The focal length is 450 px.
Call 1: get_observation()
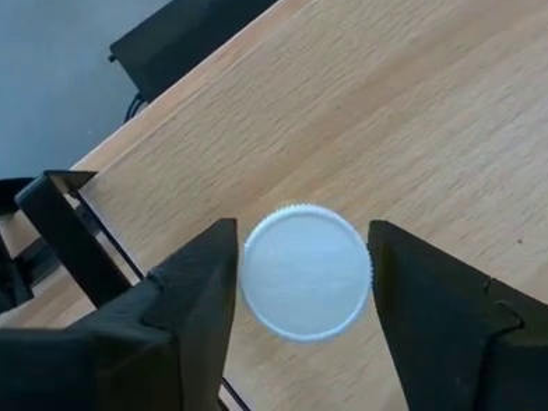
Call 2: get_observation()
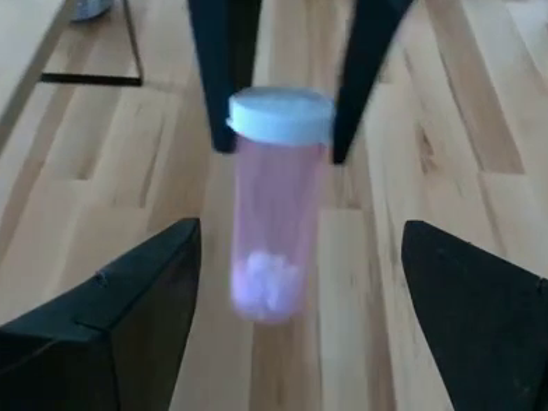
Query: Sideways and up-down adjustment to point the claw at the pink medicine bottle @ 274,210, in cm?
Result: left 0.9 / up 0.3
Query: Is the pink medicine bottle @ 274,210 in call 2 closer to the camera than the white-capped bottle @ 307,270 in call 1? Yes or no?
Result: No.
